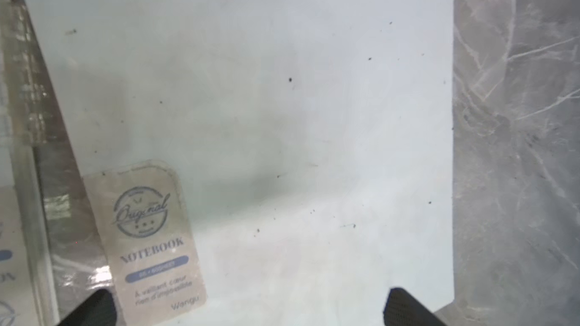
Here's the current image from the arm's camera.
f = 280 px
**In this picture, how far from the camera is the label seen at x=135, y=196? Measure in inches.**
4.7 inches

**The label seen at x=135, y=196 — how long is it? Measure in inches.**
2.7 inches

